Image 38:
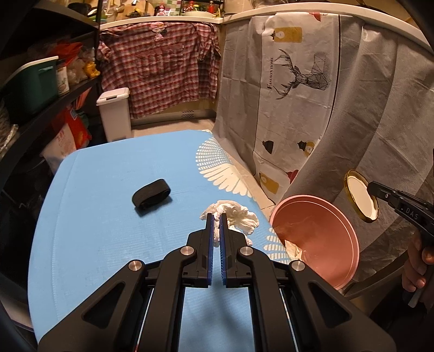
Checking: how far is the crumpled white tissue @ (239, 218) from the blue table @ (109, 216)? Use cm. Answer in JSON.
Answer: {"estimate_cm": 23.5}
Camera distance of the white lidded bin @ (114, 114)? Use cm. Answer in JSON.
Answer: {"estimate_cm": 76.7}
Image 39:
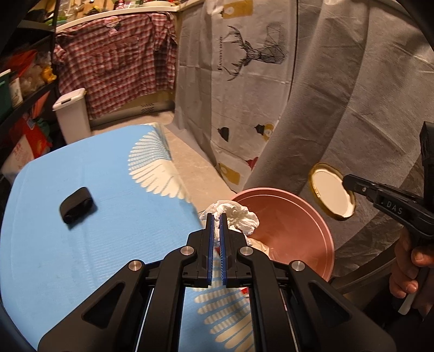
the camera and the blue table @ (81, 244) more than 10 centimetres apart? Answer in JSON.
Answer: {"estimate": true}
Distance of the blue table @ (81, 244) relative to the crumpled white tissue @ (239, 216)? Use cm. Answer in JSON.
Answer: {"estimate_cm": 22.8}
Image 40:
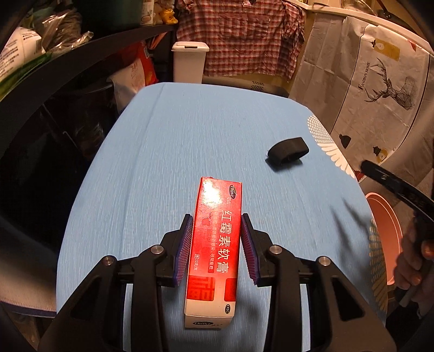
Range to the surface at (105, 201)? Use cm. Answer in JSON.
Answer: {"estimate_cm": 15.9}
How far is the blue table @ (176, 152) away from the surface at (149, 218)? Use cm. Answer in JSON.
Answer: {"estimate_cm": 10.0}
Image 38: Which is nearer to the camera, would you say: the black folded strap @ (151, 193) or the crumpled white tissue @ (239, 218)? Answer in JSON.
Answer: {"estimate": "crumpled white tissue"}
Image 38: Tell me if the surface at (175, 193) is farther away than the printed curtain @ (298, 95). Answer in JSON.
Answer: {"estimate": false}
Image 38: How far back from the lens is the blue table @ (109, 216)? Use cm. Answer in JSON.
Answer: {"estimate_cm": 24.1}
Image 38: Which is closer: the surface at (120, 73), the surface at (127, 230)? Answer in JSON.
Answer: {"estimate": "surface at (127, 230)"}
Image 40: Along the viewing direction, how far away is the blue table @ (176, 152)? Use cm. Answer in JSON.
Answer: {"estimate_cm": 22.2}
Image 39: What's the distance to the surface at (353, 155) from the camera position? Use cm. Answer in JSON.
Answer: {"estimate_cm": 25.6}
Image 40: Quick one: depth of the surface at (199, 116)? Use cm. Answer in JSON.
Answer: {"estimate_cm": 28.2}
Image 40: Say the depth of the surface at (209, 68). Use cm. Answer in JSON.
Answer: {"estimate_cm": 91.6}
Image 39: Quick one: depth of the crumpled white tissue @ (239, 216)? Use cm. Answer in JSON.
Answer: {"estimate_cm": 13.4}
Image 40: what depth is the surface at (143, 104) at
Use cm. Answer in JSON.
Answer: {"estimate_cm": 28.8}
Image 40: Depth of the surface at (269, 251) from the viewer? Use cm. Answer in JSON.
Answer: {"estimate_cm": 7.3}
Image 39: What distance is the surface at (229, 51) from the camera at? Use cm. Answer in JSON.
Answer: {"estimate_cm": 39.9}
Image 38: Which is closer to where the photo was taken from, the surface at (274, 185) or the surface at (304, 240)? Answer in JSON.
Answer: {"estimate": "surface at (304, 240)"}
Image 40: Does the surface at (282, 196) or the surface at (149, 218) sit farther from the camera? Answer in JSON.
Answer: {"estimate": "surface at (282, 196)"}
